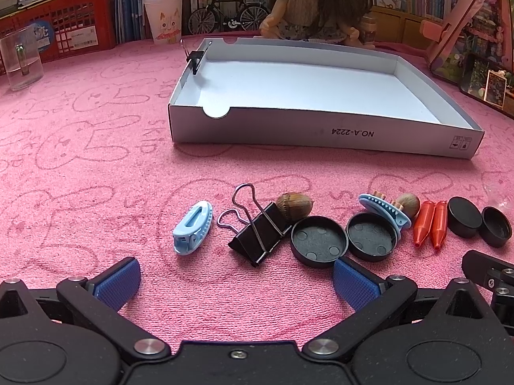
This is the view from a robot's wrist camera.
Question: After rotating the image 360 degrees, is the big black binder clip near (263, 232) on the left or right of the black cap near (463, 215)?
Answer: Left.

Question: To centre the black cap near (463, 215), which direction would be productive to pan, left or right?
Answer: Right.

